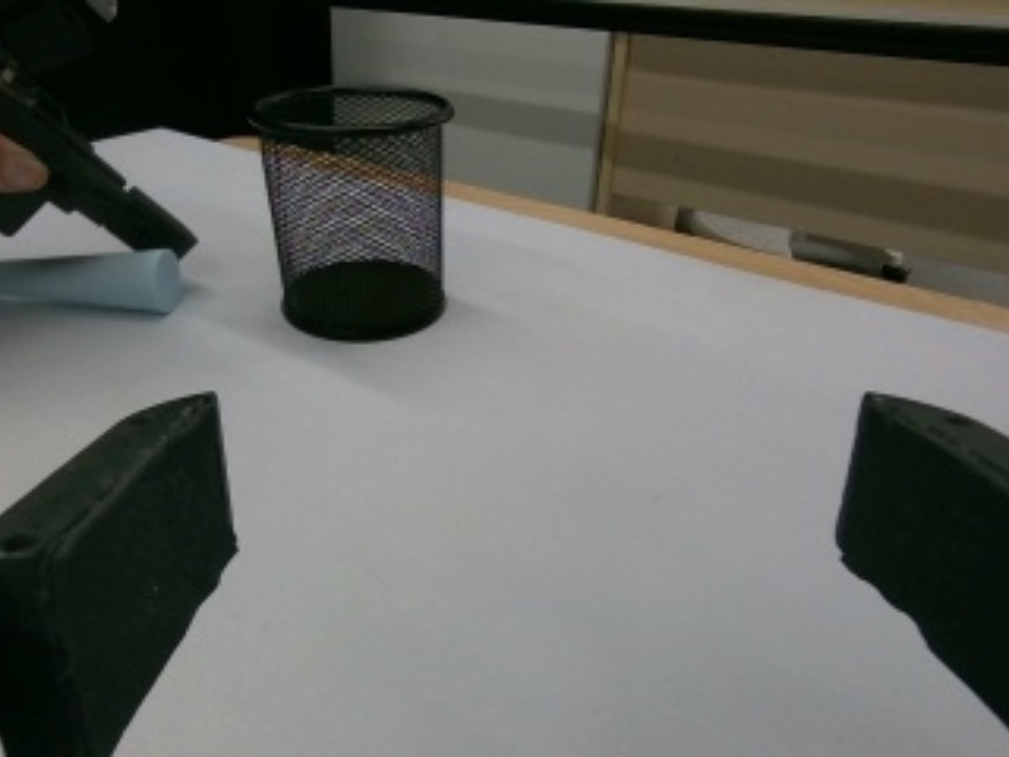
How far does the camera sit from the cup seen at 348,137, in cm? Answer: ~27.0 cm
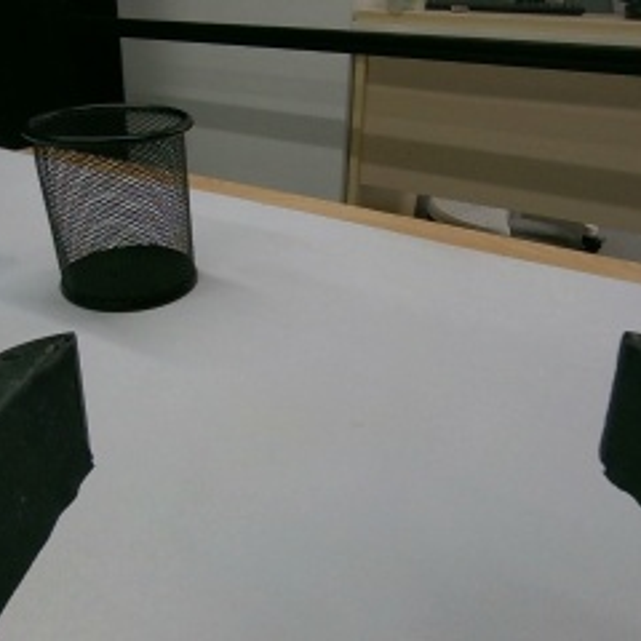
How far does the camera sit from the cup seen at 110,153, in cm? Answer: ~28.6 cm
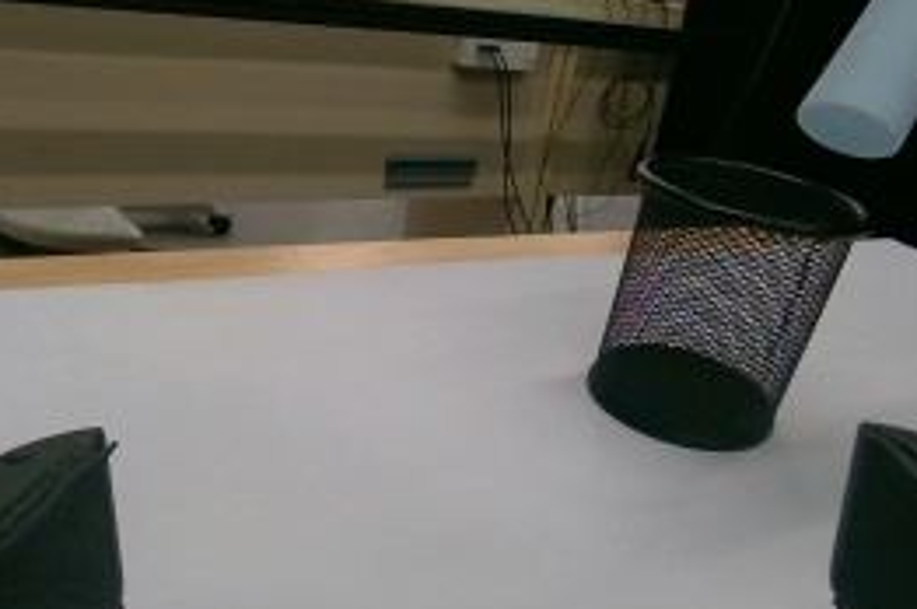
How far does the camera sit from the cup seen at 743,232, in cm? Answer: ~26.5 cm
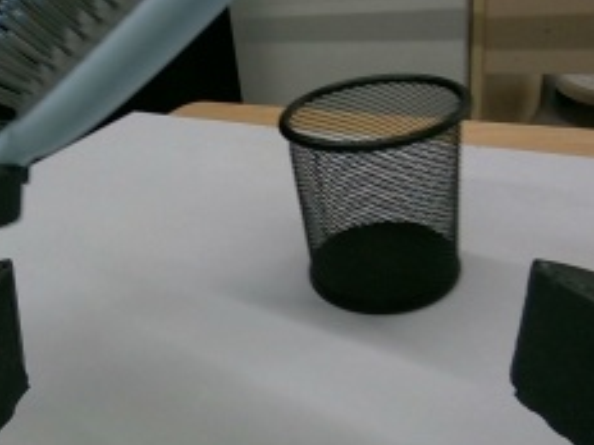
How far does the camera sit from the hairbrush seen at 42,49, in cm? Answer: ~18.0 cm
